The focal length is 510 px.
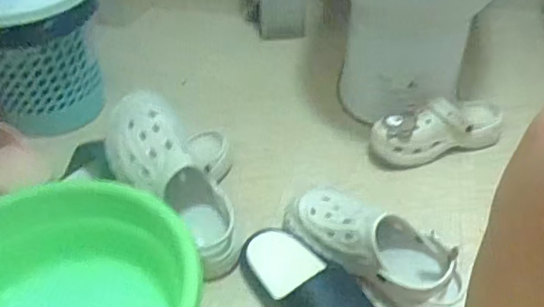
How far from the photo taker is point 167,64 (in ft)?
4.102

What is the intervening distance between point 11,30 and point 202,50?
1.588ft

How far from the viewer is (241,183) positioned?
2.864 ft

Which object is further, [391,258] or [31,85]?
[31,85]

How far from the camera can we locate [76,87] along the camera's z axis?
38.23 inches

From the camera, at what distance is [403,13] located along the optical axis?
1155 millimetres

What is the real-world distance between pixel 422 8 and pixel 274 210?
62.4cm

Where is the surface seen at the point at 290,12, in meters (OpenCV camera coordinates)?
(0.046, -0.344, 1.252)

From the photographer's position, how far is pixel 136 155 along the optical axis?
0.720m

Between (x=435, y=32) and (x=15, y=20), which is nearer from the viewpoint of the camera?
(x=15, y=20)

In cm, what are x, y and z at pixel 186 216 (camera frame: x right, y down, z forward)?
(-13.0, 9.5, 77.7)

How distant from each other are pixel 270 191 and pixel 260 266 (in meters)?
0.146

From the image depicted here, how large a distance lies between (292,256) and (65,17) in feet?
1.798

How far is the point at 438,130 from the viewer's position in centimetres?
88.0

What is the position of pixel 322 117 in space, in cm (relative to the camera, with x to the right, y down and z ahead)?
(10.2, -7.1, 103.1)

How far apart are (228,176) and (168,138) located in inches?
6.69

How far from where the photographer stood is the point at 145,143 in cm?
72.8

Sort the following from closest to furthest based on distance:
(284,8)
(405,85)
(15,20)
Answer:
1. (15,20)
2. (405,85)
3. (284,8)

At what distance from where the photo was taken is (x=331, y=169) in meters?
0.933

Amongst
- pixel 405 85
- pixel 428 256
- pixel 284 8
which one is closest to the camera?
pixel 428 256

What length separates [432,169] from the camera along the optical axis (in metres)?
0.906

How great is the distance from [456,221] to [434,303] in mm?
198

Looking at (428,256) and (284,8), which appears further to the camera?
(284,8)
